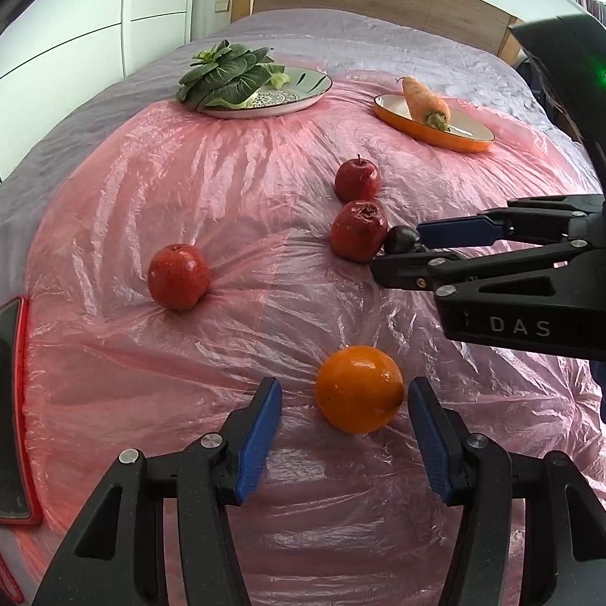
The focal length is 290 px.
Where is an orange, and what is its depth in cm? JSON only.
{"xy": [360, 387], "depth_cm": 10.8}
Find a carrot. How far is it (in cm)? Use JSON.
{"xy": [429, 109], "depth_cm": 27.6}
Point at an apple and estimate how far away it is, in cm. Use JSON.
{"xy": [177, 276], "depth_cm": 11.8}
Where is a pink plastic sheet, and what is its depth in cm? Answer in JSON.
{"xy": [344, 521], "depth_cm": 9.5}
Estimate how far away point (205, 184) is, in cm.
17.1
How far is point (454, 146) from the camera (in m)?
0.28
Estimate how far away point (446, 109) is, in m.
0.28
